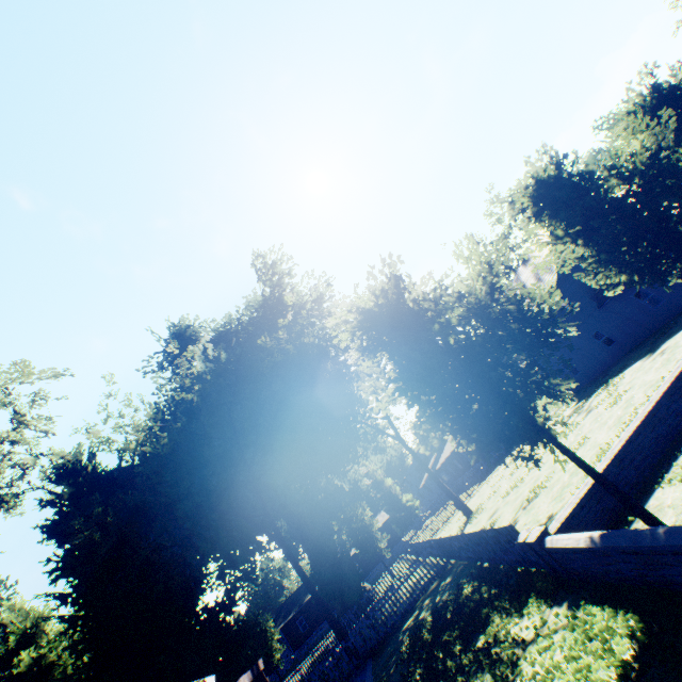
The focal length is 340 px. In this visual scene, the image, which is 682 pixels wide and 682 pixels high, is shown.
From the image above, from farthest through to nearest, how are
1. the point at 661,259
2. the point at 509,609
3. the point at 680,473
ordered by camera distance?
1. the point at 661,259
2. the point at 509,609
3. the point at 680,473

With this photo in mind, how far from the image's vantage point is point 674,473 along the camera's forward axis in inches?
285

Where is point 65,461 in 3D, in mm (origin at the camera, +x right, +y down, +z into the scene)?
(-22657, 9948, 28047)

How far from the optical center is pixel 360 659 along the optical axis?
51.6ft

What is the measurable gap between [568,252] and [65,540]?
35.2 metres

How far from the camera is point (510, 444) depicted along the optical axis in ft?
24.1

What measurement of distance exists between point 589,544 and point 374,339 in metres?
5.53

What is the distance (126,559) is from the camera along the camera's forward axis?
24.7m

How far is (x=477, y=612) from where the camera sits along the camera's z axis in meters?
9.73

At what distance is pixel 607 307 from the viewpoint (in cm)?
2434

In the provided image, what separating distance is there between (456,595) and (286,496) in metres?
27.1

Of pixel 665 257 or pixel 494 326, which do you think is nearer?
pixel 494 326

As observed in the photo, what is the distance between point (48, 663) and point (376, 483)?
47.0 m

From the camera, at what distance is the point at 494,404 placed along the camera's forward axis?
23.6 feet

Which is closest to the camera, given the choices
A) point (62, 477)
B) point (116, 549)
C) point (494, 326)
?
point (494, 326)

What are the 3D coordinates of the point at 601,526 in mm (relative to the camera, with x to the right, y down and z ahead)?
(5769, 4118, 7551)

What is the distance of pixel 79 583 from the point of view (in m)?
23.5

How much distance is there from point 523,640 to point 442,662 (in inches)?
141

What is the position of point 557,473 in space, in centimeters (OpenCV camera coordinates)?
(930, 569, 1462)

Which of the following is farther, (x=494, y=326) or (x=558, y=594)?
(x=558, y=594)

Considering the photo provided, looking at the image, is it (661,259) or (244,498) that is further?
(244,498)

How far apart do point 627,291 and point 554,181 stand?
58.6ft

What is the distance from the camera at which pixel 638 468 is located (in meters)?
8.10
